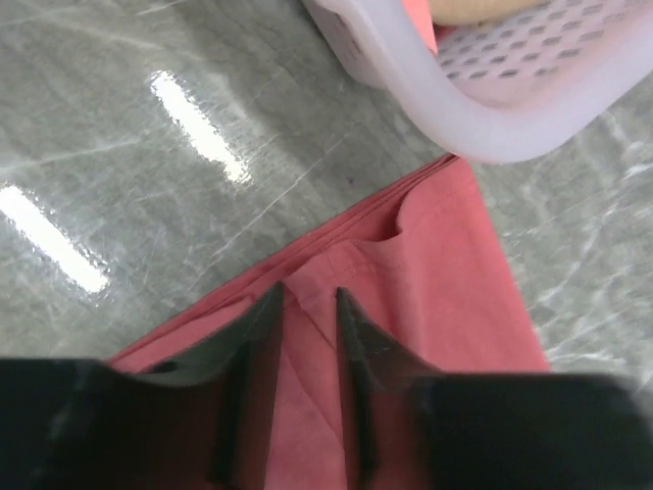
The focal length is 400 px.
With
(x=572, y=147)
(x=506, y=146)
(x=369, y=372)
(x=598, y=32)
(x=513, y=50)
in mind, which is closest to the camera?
(x=369, y=372)

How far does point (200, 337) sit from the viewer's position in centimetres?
18.9

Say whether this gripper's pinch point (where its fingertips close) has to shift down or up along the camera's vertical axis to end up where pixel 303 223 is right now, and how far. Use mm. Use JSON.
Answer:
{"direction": "up", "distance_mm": 30}

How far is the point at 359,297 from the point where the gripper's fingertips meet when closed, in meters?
0.067

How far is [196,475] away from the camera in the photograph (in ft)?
0.207

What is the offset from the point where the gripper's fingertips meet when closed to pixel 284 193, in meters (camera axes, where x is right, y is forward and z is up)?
(-0.014, 0.045, 0.044)

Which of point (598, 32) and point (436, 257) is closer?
point (598, 32)

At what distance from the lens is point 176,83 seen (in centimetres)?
17.3

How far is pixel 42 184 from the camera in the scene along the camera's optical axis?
0.163 meters

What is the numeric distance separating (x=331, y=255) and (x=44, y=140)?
134mm

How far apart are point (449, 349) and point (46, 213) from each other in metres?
0.217

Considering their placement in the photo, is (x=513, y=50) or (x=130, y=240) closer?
(x=513, y=50)

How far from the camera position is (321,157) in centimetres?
19.7

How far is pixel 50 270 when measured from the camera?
0.169m

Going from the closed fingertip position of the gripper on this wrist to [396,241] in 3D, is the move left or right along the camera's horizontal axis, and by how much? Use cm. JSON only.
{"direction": "right", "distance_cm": 4.2}

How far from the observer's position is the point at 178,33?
17.0 centimetres

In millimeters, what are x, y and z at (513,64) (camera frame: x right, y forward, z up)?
(65, 136, 63)

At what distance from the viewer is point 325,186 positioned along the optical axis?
0.200m

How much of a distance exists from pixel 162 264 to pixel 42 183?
0.058 metres

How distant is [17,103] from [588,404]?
20.2 cm

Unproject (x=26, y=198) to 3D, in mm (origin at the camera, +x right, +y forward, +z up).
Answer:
(-123, 162, 20)

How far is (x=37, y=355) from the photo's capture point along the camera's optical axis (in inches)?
6.78

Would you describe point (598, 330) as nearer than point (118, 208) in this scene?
No

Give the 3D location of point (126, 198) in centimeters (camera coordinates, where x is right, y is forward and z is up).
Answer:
(-8.7, 17.3, 2.1)

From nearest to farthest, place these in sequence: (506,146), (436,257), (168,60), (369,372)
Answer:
(369,372) → (506,146) → (168,60) → (436,257)

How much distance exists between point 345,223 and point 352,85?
0.068 meters

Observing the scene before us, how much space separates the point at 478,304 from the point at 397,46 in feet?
0.592
